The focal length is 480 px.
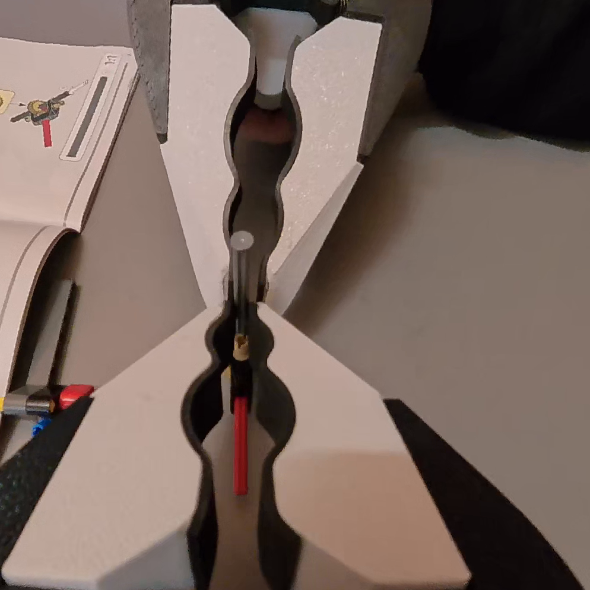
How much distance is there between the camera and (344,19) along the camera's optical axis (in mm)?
161

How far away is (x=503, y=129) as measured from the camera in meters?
0.293

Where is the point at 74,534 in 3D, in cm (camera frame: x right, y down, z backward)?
(-3.2, 3.5, -6.2)

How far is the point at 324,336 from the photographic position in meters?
0.202

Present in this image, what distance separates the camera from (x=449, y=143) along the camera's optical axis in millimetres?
281

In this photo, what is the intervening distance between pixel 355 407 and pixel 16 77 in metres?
0.281

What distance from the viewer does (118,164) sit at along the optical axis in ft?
0.800

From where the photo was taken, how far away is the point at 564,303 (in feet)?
0.750

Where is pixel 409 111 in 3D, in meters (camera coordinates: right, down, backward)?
(0.060, -0.098, -0.293)

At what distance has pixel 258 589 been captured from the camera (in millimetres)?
143

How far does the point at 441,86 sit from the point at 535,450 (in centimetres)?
19.3

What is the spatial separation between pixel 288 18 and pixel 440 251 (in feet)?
0.385

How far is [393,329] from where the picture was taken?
20.9 centimetres

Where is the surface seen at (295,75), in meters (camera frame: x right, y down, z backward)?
(-0.002, -0.065, -0.159)

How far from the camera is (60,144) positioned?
24.4cm
